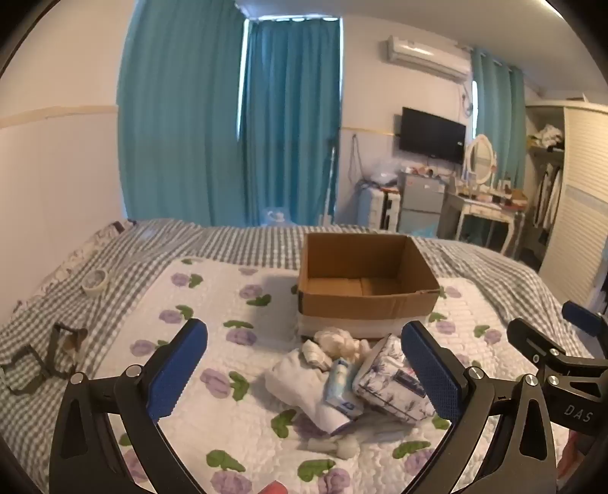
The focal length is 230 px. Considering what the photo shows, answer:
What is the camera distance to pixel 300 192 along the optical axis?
7.115 feet

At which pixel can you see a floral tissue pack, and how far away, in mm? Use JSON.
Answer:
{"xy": [393, 380], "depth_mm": 208}

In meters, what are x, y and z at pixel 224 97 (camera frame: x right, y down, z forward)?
(-0.583, -1.176, 1.361)

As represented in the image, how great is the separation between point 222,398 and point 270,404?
61mm

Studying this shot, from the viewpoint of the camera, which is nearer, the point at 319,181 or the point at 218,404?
the point at 218,404

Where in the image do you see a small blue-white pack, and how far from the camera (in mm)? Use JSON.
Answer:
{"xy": [340, 388], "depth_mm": 227}

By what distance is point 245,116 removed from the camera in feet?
5.821

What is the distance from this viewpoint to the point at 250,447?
0.193 m

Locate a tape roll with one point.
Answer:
(95,281)

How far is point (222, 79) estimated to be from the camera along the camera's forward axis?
4.097ft

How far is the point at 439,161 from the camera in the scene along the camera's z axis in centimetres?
181.7

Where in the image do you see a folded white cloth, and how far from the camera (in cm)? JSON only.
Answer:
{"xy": [300, 384], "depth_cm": 24.3}

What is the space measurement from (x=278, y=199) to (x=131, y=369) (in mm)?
2240

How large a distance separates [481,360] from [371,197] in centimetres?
158.5

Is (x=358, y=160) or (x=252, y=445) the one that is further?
(x=358, y=160)

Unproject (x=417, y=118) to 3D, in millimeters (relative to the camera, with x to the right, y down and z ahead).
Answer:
(1019, -1238, 1648)

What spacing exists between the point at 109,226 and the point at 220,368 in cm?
68.4

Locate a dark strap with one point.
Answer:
(38, 361)

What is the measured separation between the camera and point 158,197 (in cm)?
95.1

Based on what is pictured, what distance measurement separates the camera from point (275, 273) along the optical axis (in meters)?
0.488

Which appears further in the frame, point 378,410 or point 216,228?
point 216,228

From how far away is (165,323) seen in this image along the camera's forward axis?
0.322 meters
